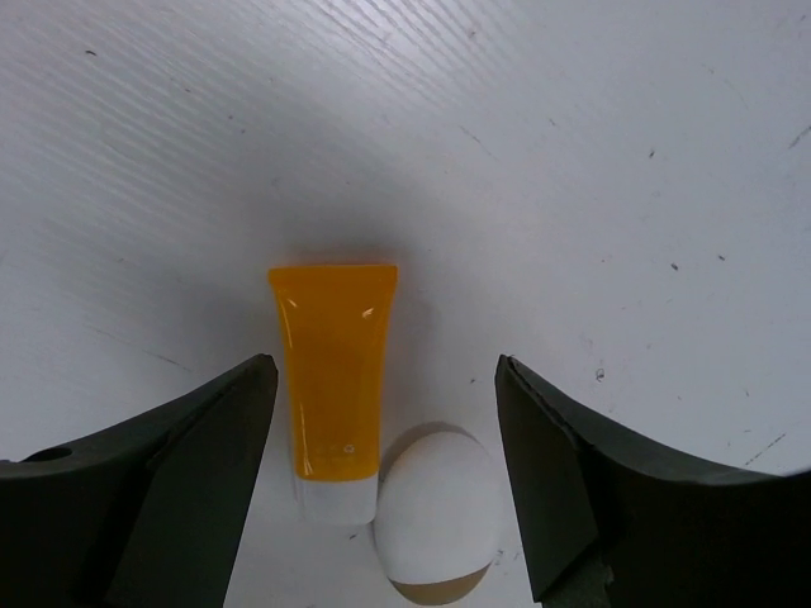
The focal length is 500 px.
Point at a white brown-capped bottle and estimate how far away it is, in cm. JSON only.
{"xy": [431, 513], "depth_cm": 21.7}
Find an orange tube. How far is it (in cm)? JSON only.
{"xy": [332, 381], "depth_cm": 18.6}
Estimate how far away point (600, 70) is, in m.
0.169
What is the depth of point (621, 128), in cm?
17.9
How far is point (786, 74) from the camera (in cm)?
18.1
